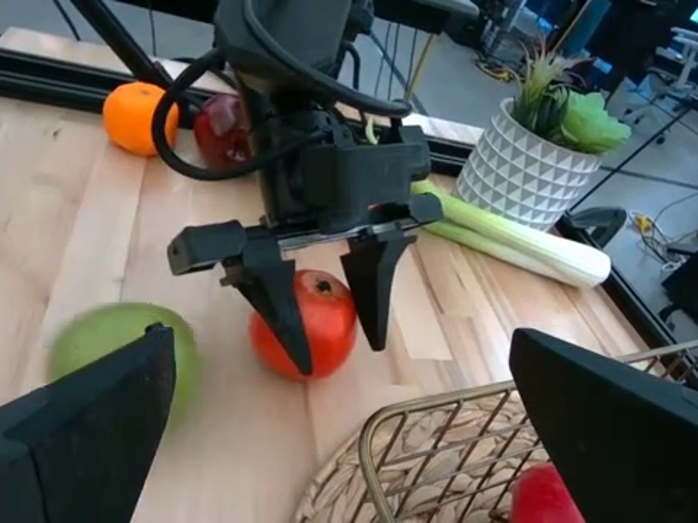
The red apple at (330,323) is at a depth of 31 cm.
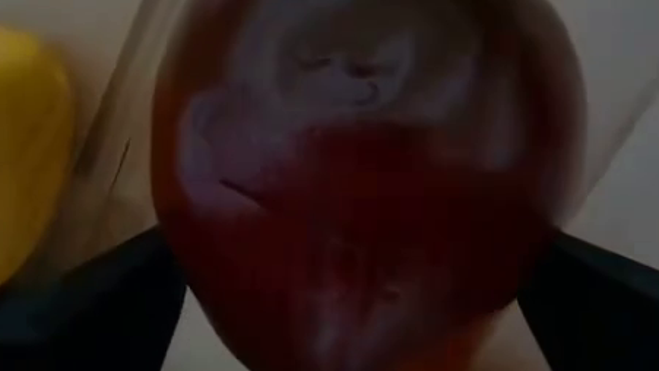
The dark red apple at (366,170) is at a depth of 7 cm.
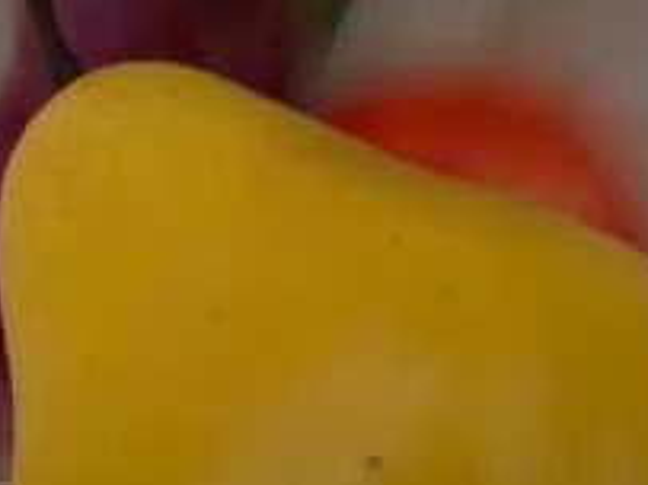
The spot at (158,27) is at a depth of 22 cm.
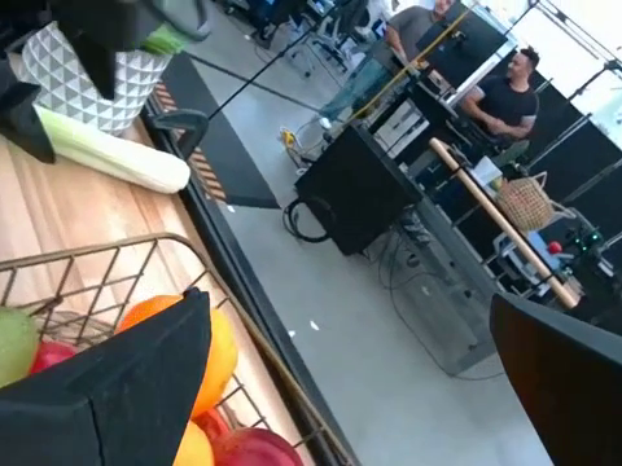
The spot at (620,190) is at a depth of 331 cm.
